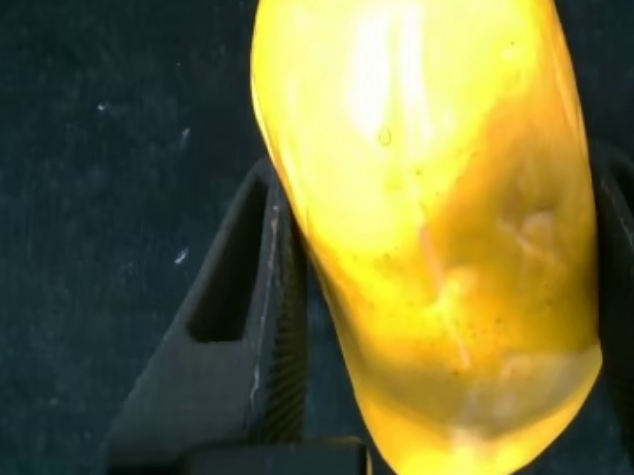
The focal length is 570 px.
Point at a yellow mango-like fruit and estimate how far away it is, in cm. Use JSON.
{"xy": [420, 109], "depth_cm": 7.4}
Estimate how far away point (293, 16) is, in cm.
7.9
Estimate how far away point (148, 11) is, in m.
0.12
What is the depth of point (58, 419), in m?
0.14
